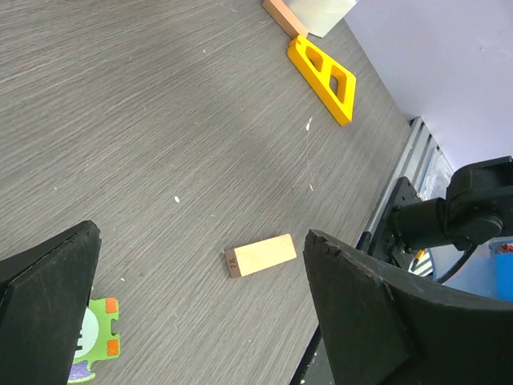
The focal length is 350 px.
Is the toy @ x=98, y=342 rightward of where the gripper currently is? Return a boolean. false
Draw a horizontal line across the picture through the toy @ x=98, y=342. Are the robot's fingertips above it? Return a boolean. true
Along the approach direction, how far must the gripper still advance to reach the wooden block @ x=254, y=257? 7.1 cm
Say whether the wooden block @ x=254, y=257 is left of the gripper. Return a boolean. false
